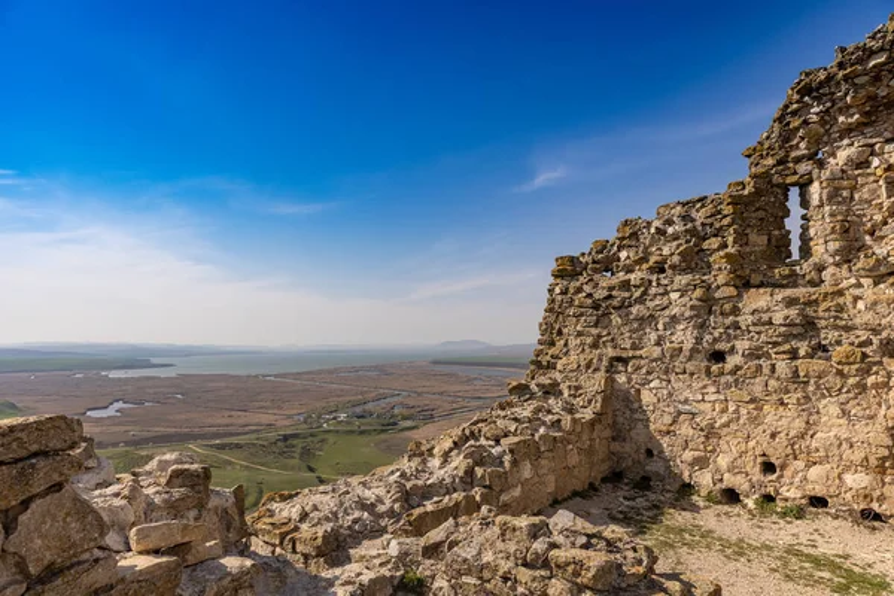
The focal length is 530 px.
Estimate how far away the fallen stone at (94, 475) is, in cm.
398.4
